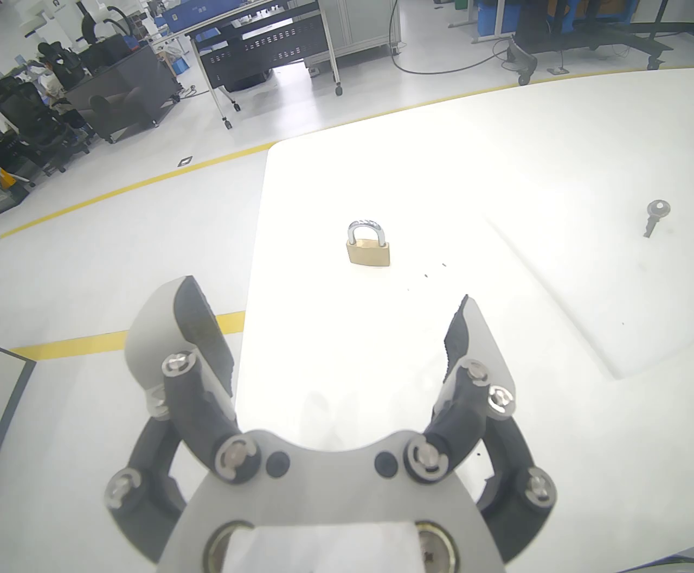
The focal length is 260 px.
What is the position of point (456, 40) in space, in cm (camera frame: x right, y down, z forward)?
(113.8, -234.1, 230.4)

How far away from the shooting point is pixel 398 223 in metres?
0.311

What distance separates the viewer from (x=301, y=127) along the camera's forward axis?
6.245 ft

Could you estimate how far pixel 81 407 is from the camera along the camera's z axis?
40.01 inches

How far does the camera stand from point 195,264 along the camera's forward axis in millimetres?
1329

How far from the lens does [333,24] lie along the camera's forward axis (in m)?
2.144

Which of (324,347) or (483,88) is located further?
(483,88)

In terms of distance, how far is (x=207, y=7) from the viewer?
61.07 inches

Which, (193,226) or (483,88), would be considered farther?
(483,88)

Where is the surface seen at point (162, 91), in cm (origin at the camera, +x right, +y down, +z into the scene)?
(-199.5, -222.6, 279.4)

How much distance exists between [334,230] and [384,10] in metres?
2.942

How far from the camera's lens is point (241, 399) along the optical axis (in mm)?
242

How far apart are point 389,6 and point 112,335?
318.8 cm

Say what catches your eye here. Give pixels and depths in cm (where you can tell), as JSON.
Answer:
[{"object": "small brass padlock", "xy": [368, 242], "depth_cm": 27.6}, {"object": "small metal key", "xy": [655, 216]}]

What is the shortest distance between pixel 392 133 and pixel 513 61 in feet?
7.903

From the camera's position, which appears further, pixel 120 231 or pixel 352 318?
pixel 120 231

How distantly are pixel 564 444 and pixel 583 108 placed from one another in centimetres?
47.7

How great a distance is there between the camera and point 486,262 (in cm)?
26.0
